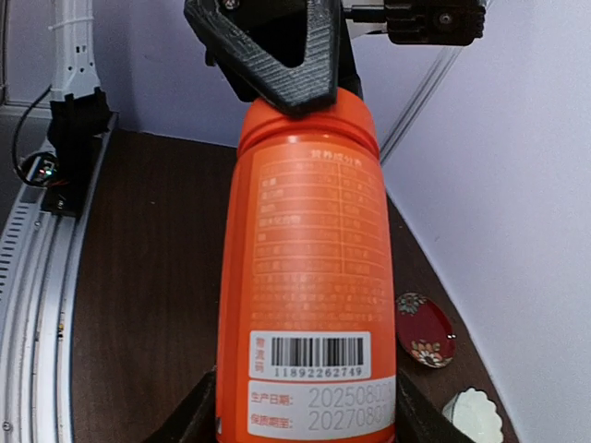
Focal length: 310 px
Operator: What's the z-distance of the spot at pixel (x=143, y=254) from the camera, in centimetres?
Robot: 40.1 centimetres.
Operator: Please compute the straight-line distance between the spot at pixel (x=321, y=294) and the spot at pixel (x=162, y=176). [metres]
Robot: 0.523 metres.
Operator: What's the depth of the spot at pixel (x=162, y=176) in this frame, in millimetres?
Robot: 521 millimetres.
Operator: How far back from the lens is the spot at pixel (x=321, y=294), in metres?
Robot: 0.073 metres.
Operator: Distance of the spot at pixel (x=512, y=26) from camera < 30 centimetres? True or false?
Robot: False.
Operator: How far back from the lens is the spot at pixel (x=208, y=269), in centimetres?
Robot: 43.4 centimetres.
